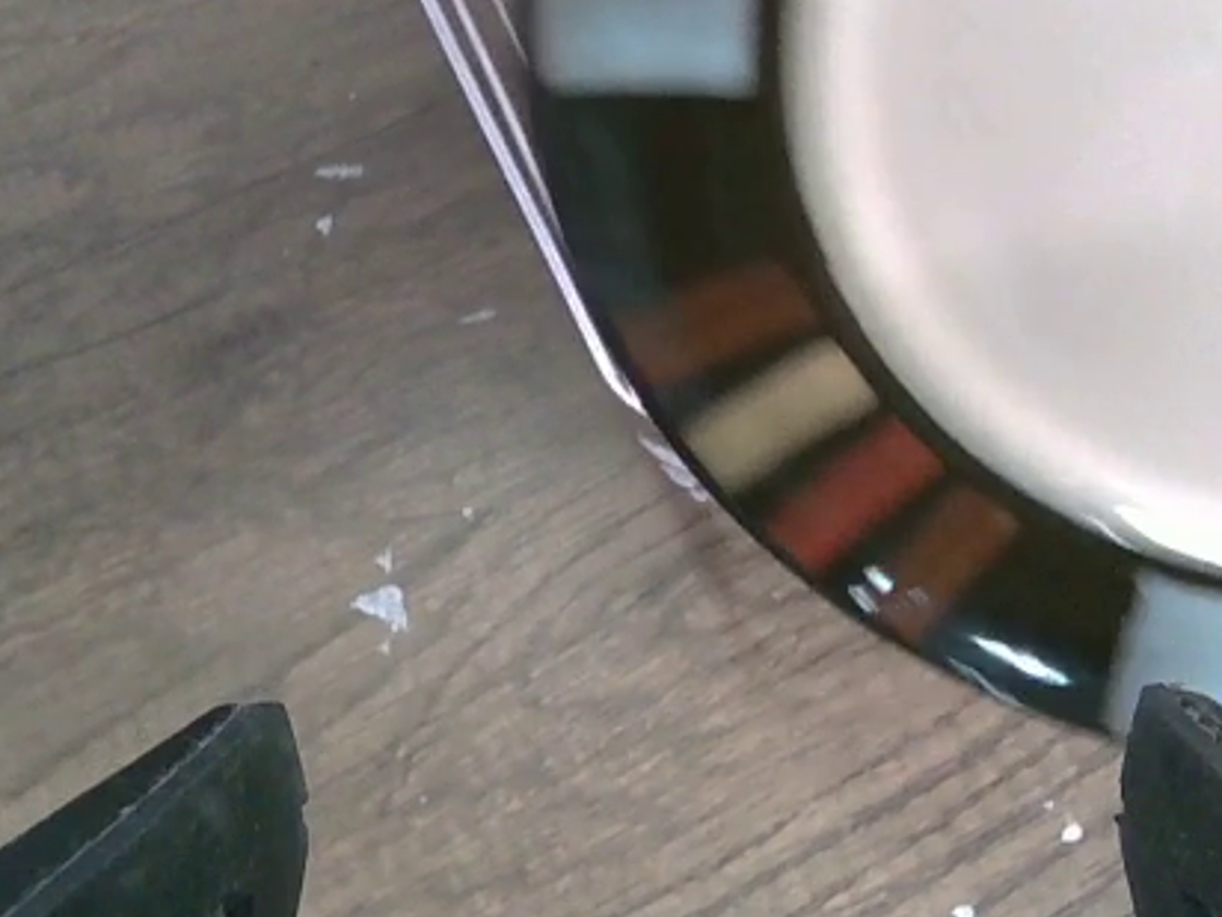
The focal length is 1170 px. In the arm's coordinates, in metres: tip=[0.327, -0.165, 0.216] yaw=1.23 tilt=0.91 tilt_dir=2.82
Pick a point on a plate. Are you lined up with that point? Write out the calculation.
Plate: at (1170, 158)
Where the gripper would land, going straight down: (740, 877)
Gap right in the picture: about 0.059 m
Gap up in the picture: about 0.077 m
Picture right, in the arm's axes = (cos(yaw), sin(yaw)) = (cos(1.23), sin(1.23)) = (0.334, 0.942)
Picture up, in the arm's axes = (-sin(yaw), cos(yaw)) = (-0.942, 0.334)
Move = gap right * picture right + gap up * picture up = 0.059 * (0.334, 0.942) + 0.077 * (-0.942, 0.334) = (-0.053, 0.081) m
Target = tip + move = (0.327, -0.165) + (-0.053, 0.081) = (0.274, -0.084) m
Distance to move = sqrt((-0.053)^2 + 0.081^2) = 0.097 m
Lined up (within 0.02 m)? 0.097 >= 0.02, so no
